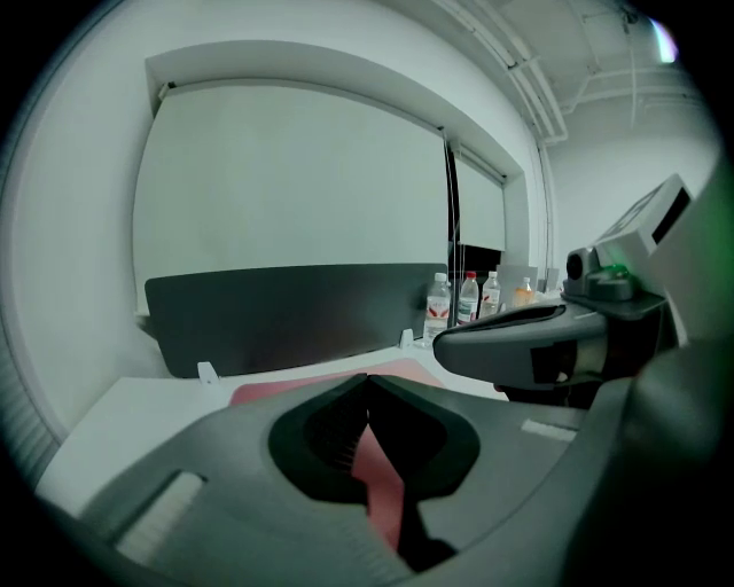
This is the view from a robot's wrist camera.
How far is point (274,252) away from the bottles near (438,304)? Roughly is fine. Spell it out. Fifty centimetres.
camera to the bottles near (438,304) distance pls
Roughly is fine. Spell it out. Forty-six centimetres.
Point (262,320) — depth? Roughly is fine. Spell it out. Thirty-four centimetres.
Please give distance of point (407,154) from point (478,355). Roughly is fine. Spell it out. Eighty-three centimetres.
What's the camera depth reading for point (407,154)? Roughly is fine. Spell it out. Sixty-three centimetres.
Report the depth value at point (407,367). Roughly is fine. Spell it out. Forty-one centimetres.
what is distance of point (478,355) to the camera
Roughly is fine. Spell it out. Eight centimetres.
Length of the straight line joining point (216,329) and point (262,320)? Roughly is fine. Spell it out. Eleven centimetres.
